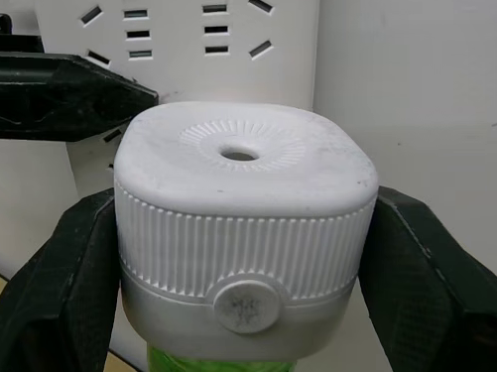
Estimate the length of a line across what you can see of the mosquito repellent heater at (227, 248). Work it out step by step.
Physical size ≈ 5.0 cm
Edge pixels: (118, 248), (362, 248)
Apparent size = 362 - 118 = 244 px
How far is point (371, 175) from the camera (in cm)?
7.6
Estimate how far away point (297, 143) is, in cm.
9.2
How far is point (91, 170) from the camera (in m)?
0.14
